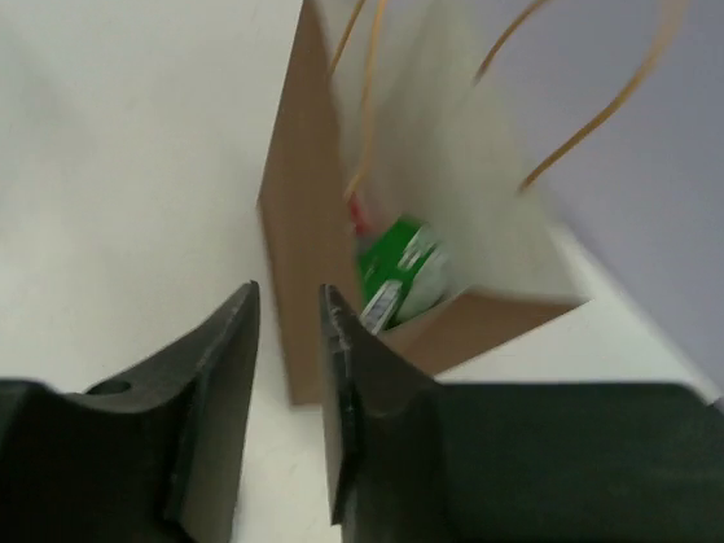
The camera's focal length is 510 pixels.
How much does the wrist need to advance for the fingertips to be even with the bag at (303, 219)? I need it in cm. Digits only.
13.9
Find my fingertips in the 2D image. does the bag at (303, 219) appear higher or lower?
higher
